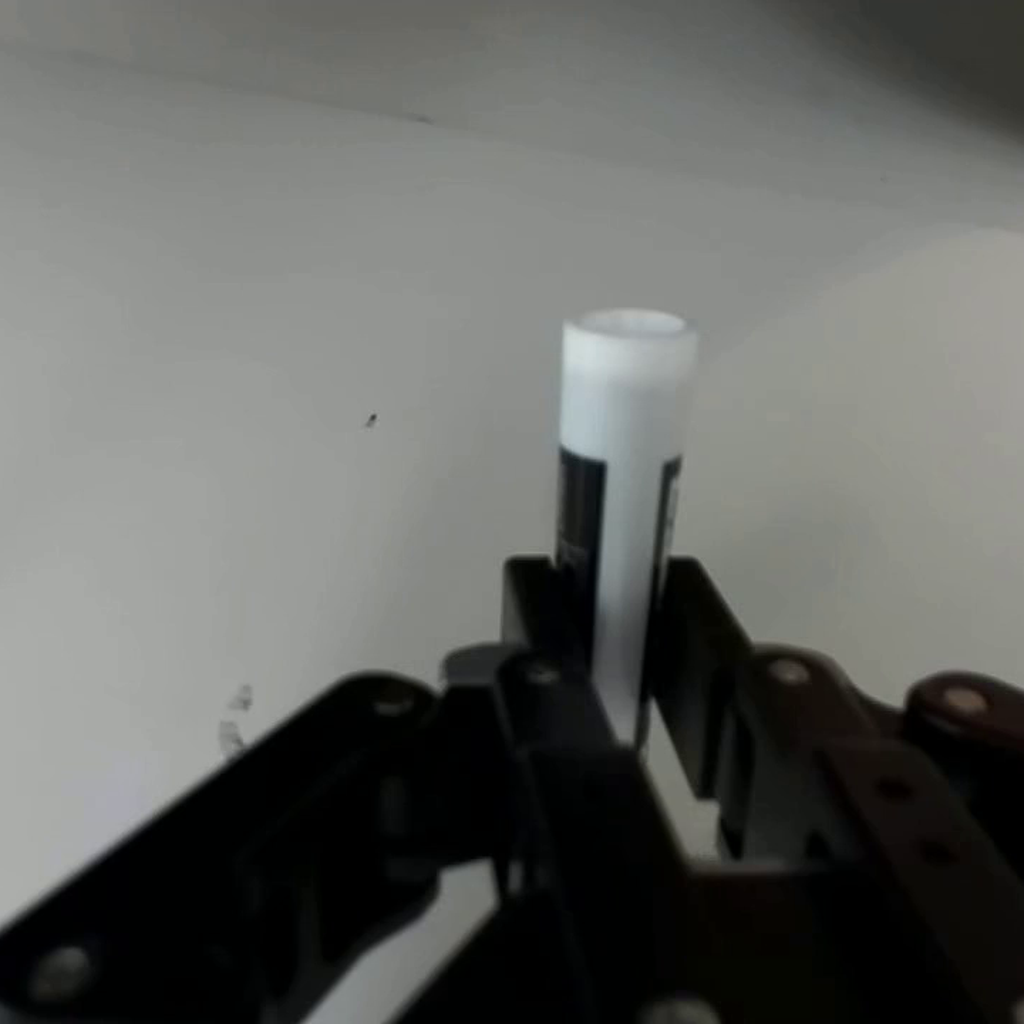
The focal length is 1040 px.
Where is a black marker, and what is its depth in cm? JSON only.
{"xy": [625, 384], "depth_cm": 14.0}
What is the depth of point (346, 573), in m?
0.266
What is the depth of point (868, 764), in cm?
10.1
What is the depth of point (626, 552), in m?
0.150
